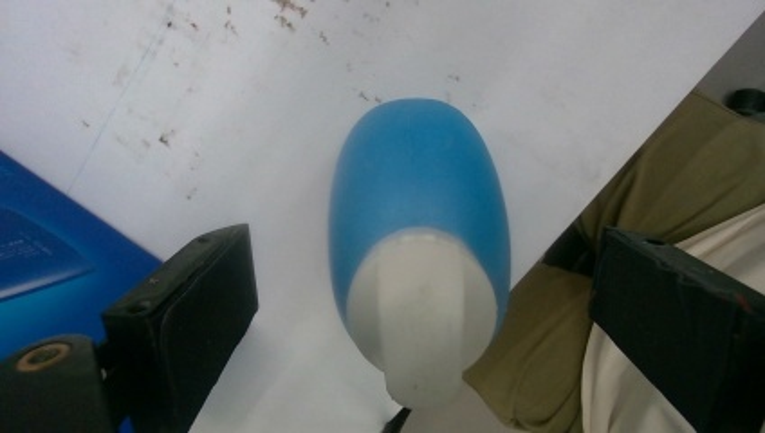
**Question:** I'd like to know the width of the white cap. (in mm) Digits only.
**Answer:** 31

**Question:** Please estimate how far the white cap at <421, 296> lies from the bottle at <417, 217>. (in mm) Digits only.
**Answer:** 20

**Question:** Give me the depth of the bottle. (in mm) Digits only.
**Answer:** 89

